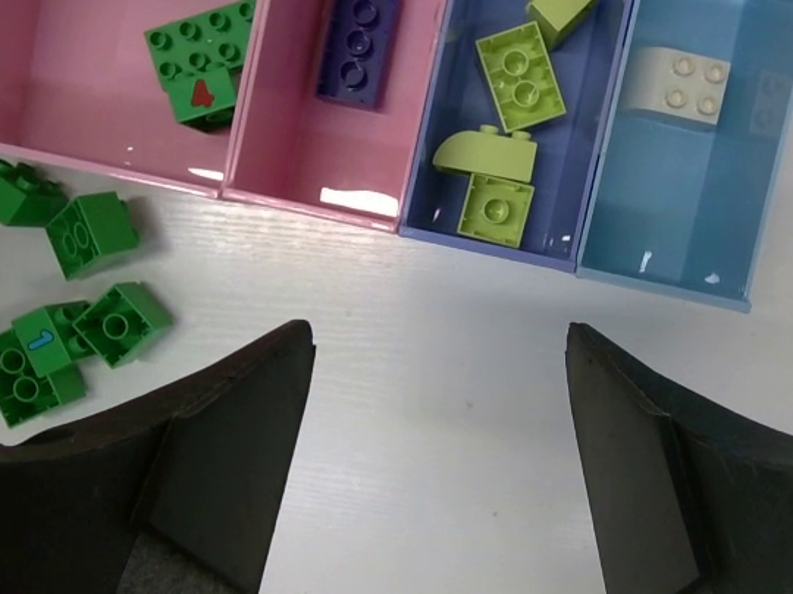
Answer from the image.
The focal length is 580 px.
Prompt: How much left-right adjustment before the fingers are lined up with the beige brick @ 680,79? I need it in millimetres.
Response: 113 millimetres to the right

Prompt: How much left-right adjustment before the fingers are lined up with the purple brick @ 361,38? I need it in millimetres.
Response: 45 millimetres to the left

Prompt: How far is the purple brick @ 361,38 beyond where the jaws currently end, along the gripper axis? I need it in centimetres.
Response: 19.5 centimetres

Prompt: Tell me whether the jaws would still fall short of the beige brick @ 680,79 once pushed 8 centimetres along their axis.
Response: Yes

